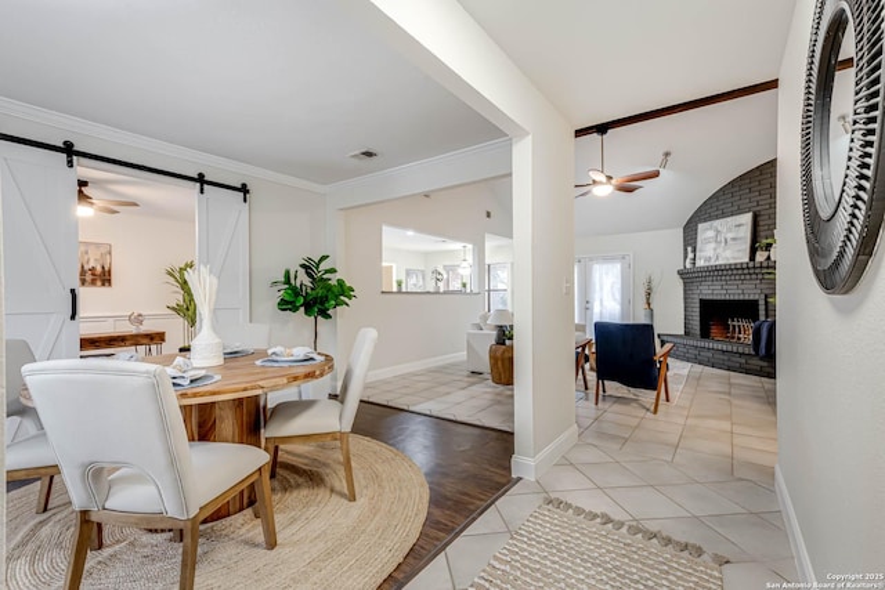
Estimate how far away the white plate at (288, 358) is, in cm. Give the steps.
Edges: (268, 359), (314, 358)
Actual size ≈ 26.7 cm
Apparent size = √((314 - 268)² + (359 - 358)²) = 46 px
Focal length ≈ 400 px
Depth = focal length × actual size / apparent size = 400 × 26.7 / 46 = 232.2 cm
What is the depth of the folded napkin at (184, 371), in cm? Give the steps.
Edges: (166, 371), (206, 371)
Actual size ≈ 17.7 cm
Apparent size = 206 - 166 = 40 px
Depth = focal length × actual size / apparent size = 400 × 17.7 / 40 = 177.0 cm
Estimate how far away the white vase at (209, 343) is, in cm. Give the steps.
Edges: (203, 317), (206, 368)
Actual size ≈ 28.0 cm
Apparent size = √((206 - 203)² + (368 - 317)²) = 51 px
Depth = focal length × actual size / apparent size = 400 × 28.0 / 51 = 219.6 cm
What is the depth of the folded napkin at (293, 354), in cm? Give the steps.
Edges: (266, 353), (319, 354)
Actual size ≈ 31.0 cm
Apparent size = √((319 - 266)² + (354 - 353)²) = 53 px
Depth = focal length × actual size / apparent size = 400 × 31.0 / 53 = 234.0 cm
